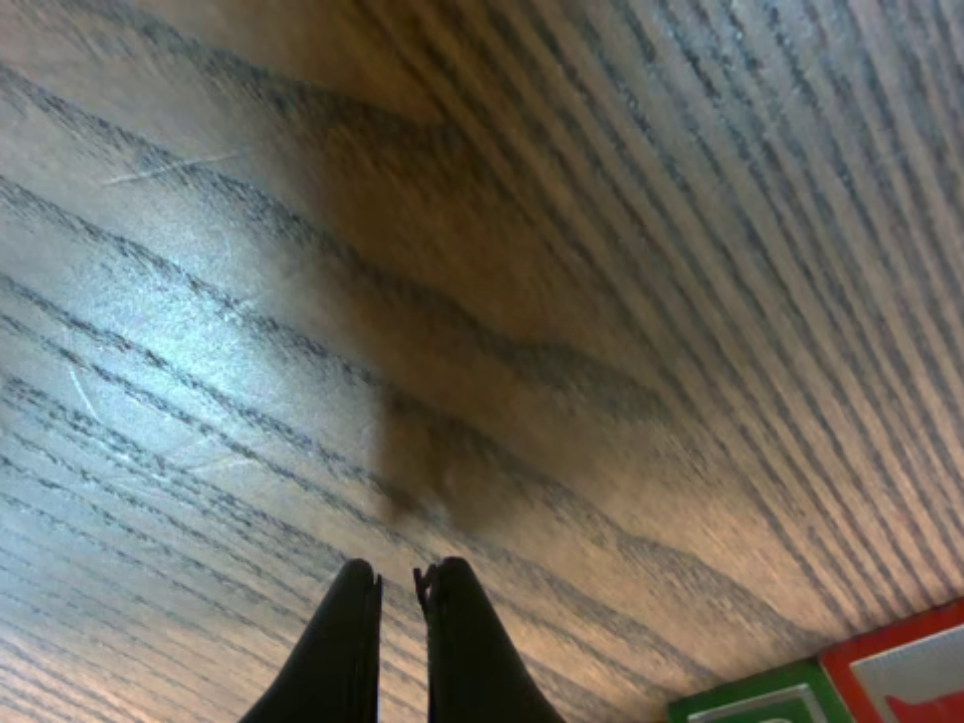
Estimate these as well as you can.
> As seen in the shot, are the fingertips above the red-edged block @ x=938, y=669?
yes
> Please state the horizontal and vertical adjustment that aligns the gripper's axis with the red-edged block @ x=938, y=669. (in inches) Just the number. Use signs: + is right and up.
3.6, -0.8
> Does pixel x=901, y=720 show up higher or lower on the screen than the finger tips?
lower
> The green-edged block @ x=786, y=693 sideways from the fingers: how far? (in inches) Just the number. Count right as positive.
2.8
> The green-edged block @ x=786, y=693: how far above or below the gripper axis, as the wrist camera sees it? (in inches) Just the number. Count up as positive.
-1.3
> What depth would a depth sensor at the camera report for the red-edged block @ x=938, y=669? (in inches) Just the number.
4.2
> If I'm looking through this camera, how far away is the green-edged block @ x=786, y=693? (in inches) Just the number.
4.6
